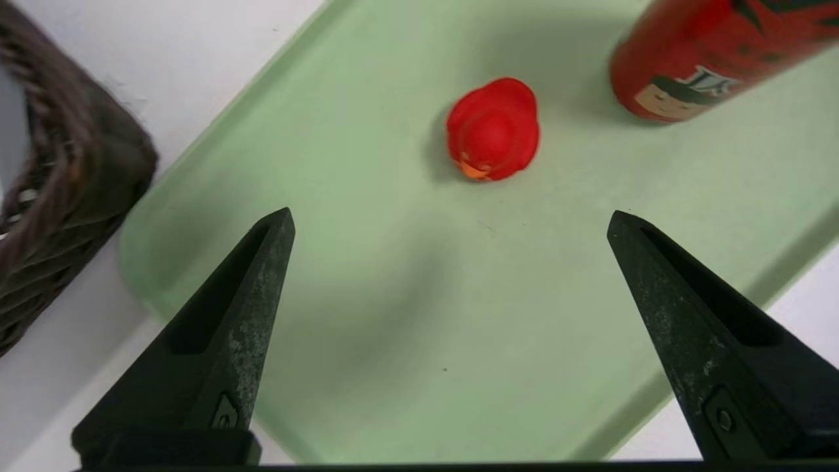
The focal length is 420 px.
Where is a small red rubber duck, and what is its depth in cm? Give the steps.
Position in the image: (493, 117)
Opposite edges: (488, 84), (498, 179)
Apparent size = √((498 - 488)² + (179 - 84)²) = 96 px
Real size ≈ 4.6 cm
Distance = focal length × real size / apparent size = 420 × 4.6 / 96 = 20.1 cm
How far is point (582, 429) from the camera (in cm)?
22.3
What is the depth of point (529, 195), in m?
0.23
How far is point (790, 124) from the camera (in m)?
0.21
